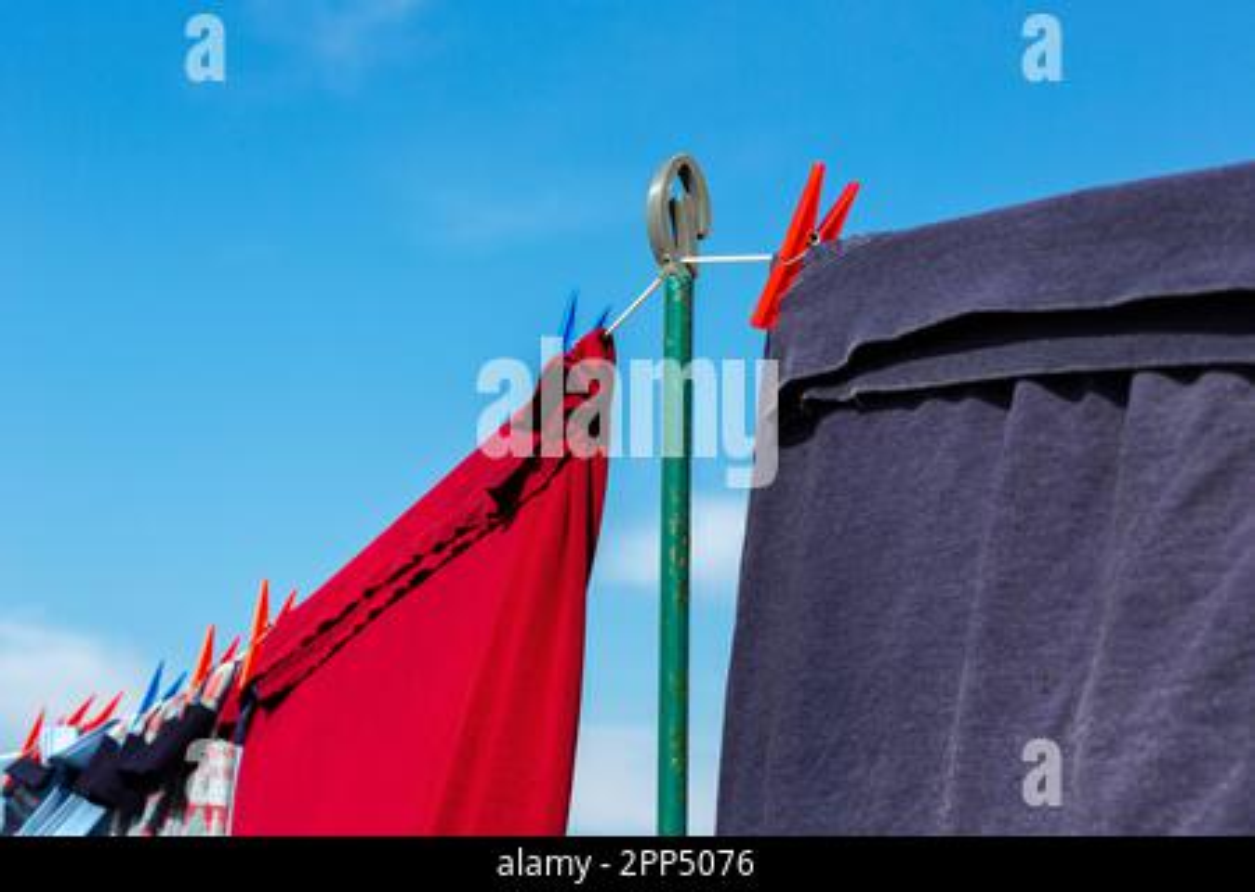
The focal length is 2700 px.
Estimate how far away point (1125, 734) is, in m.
1.081
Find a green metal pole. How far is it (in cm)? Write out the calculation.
Pixel: (676, 564)
Edges: (670, 832), (676, 268)
Apparent span = √((676 - 670)² + (832 - 268)²) = 564 px
Physical span ≈ 26.3 cm
Distance from the camera = focal length × physical span / apparent span = 2700 × 26.3 / 564 = 125.9 cm
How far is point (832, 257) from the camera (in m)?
1.260
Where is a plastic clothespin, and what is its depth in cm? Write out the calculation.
Pixel: (801, 243)
Edges: (757, 327), (824, 165)
Apparent span = √((824 - 757)² + (327 - 165)²) = 175 px
Physical span ≈ 8.3 cm
Distance from the camera = focal length × physical span / apparent span = 2700 × 8.3 / 175 = 128.1 cm
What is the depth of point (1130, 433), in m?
1.126
